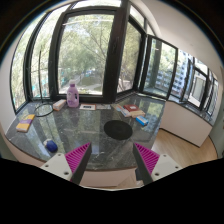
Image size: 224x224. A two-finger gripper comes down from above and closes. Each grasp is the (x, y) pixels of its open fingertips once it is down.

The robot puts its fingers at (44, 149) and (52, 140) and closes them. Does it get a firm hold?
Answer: Yes

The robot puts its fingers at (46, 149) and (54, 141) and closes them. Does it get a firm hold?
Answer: Yes

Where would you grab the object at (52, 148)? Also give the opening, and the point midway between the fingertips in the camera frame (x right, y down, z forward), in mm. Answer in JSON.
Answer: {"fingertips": [[46, 149], [54, 141]], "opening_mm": 84, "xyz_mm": [-371, 204, 396]}

